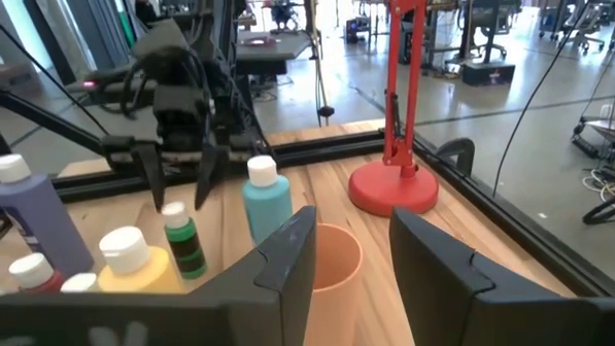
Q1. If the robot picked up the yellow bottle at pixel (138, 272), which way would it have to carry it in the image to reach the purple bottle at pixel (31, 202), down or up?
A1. up

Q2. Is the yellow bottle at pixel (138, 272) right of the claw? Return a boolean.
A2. false

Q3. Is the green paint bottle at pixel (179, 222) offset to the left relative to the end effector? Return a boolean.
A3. true

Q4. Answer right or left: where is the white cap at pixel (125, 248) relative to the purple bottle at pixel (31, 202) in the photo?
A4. right

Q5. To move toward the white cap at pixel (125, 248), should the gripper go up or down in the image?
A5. down

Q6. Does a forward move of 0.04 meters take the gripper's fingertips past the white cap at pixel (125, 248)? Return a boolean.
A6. false

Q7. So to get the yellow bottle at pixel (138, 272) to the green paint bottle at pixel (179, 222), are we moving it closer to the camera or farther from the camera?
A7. farther

